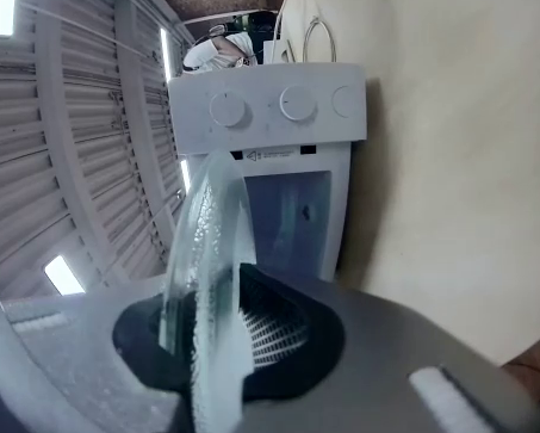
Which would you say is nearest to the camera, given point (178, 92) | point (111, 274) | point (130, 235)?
point (178, 92)

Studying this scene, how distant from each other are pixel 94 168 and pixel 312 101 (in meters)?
2.565

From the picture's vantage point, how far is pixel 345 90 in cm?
17.3

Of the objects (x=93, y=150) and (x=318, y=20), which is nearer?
(x=318, y=20)

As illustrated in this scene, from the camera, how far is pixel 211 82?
0.150 meters

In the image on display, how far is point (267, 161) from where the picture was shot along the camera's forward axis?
9.66 inches

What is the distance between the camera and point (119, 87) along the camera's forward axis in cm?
163.9

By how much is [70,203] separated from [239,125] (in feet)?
6.990

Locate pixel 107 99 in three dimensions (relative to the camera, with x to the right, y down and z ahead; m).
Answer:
(-2.178, -1.518, 1.475)

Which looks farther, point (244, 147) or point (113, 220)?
point (113, 220)

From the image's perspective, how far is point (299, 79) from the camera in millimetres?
158

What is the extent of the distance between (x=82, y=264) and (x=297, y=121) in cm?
249.1

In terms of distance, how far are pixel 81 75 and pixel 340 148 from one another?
277.7 cm

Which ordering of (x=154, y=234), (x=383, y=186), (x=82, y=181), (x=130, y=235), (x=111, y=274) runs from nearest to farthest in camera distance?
(x=383, y=186) < (x=82, y=181) < (x=111, y=274) < (x=130, y=235) < (x=154, y=234)

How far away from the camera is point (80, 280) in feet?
4.355

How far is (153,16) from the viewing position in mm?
1473

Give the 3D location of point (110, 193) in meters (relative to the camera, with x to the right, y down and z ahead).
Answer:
(-2.107, -0.208, 1.812)

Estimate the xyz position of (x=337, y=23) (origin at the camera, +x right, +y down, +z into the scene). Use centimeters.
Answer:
(12.8, -28.9, 18.2)

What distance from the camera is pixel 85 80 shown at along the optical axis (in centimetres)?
102.2

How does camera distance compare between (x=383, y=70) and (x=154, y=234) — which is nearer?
(x=383, y=70)

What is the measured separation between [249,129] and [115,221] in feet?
8.895

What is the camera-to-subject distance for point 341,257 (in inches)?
14.53

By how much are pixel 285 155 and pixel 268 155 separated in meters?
0.024
